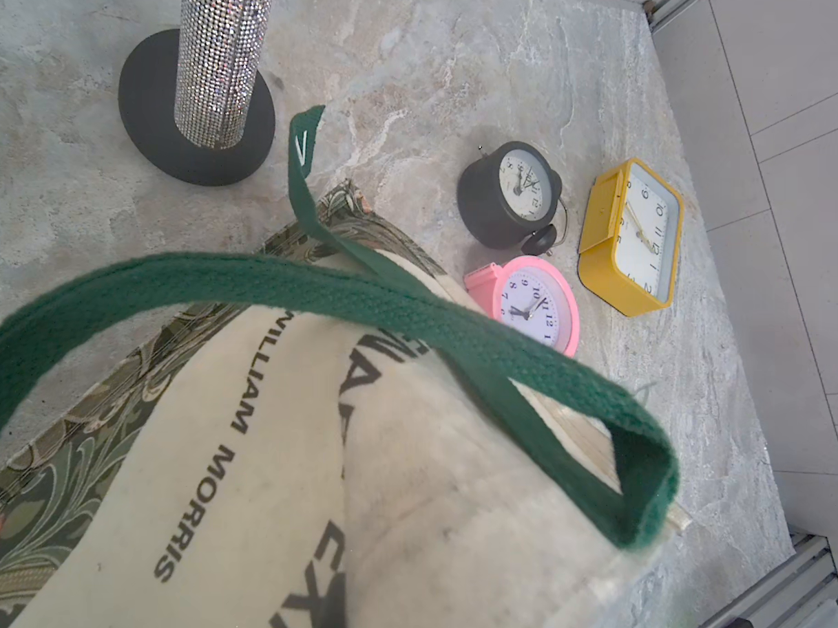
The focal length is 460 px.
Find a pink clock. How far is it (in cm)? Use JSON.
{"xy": [522, 294], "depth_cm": 43.9}
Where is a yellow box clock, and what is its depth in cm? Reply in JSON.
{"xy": [633, 216], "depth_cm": 49.9}
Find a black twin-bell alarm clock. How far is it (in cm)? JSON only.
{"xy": [509, 190], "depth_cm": 43.1}
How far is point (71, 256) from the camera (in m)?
0.302
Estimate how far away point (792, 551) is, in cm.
58.1
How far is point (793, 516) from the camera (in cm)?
61.0
